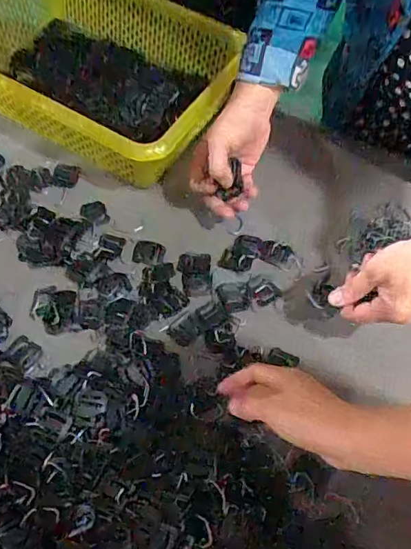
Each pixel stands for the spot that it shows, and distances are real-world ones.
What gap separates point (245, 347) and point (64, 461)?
0.722ft

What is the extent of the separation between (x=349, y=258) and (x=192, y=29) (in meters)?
0.376

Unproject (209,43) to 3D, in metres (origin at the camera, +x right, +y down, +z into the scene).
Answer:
(0.005, -0.312, 0.713)

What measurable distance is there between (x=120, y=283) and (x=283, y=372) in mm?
231

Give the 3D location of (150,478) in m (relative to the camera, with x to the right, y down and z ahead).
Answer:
(-0.049, 0.183, 0.427)

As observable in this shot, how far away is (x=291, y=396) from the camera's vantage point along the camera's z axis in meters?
0.383

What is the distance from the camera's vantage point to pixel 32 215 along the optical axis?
1.976 feet

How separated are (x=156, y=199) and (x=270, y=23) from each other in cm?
22.9

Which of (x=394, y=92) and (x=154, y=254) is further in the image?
(x=394, y=92)

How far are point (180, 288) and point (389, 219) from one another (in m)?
0.291

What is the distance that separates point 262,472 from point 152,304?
21.4cm

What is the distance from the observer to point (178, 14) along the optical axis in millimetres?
705

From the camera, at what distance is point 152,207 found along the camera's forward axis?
0.630m

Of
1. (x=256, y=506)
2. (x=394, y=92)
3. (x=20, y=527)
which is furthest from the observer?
(x=394, y=92)

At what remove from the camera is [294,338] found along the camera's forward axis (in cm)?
55.2

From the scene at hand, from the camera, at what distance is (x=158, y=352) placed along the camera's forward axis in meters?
0.520

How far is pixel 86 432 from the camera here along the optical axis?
446 millimetres

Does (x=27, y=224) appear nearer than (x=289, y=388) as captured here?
No

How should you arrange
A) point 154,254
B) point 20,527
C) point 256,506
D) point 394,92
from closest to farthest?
point 20,527
point 256,506
point 154,254
point 394,92

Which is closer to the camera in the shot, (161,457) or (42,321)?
(161,457)

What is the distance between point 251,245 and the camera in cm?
60.8

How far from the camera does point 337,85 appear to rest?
71.1 cm

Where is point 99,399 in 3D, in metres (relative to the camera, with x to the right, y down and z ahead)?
(-0.103, 0.122, 0.468)
